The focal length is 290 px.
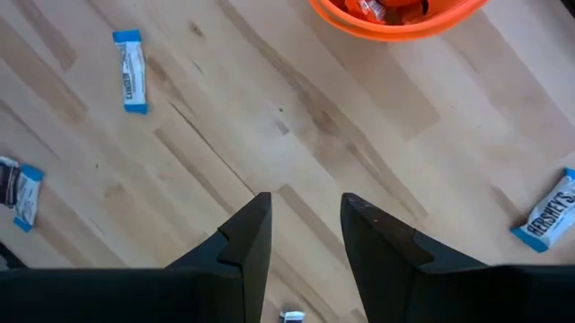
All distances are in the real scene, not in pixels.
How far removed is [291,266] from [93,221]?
0.284 meters

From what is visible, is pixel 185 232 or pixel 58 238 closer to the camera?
pixel 185 232

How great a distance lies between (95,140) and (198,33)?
196 millimetres

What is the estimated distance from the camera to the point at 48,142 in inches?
15.37

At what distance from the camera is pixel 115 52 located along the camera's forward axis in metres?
0.347

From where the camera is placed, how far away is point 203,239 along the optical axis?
1.270ft

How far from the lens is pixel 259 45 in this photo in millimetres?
320

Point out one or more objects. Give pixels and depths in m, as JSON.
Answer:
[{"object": "orange-red basket", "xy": [394, 16], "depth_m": 0.226}]

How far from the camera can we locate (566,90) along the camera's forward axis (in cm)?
28.3

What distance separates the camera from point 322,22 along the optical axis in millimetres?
305

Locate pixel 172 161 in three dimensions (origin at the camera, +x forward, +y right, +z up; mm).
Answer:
(368, -142, 1)

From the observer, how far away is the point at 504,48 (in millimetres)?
284

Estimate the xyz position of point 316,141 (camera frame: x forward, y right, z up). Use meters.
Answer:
(0.334, 0.035, 0.023)

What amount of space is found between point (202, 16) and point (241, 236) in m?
0.318

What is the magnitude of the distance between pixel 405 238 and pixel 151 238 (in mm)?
402

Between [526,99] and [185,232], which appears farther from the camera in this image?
[185,232]

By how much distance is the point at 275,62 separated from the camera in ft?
1.054

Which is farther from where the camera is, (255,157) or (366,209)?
(255,157)
